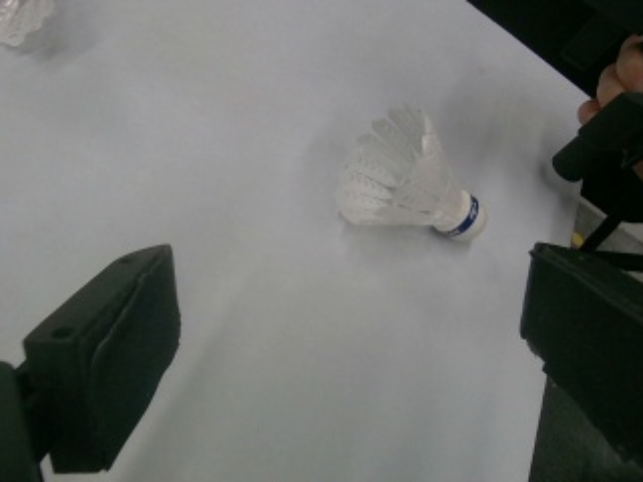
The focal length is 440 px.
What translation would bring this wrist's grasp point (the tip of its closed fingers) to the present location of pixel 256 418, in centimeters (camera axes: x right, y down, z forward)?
(-3.1, 6.1, 5.2)

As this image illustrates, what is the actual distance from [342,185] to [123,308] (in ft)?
0.580

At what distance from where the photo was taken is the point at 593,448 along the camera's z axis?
360 mm

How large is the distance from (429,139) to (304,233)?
0.072 metres

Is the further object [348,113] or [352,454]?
[348,113]

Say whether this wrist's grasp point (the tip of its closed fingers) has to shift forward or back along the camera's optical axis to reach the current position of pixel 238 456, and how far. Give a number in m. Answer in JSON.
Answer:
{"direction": "forward", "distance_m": 0.044}

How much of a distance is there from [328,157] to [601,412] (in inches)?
7.49

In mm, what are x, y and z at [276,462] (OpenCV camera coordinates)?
(-17, 83, 162)

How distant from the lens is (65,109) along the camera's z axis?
7.58 inches

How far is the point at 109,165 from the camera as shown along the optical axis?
189 mm

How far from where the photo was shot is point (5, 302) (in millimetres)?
150

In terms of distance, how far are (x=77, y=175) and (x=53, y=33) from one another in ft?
0.276

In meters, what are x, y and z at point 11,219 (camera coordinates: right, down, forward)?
(-0.119, -0.008, 0.163)

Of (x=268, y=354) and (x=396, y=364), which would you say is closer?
(x=268, y=354)

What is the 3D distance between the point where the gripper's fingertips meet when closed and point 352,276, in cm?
10.1

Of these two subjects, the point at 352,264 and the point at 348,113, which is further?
the point at 348,113

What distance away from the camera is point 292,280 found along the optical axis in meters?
0.199

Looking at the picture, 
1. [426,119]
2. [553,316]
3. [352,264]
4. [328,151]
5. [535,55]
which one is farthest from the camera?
[535,55]

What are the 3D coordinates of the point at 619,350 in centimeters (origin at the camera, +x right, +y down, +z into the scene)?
(4.7, 1.7, 7.0)

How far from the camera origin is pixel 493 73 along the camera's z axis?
1.161 ft

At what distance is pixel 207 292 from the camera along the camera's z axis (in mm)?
181

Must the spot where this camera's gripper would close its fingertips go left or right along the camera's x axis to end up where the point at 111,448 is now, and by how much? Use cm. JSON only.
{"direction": "left", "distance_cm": 3.9}

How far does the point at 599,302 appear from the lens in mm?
74

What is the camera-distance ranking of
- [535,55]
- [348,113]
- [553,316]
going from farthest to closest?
[535,55] → [348,113] → [553,316]

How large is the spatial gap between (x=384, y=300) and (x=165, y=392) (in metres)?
0.108

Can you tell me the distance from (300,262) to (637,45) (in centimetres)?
20.9

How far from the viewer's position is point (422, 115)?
202mm
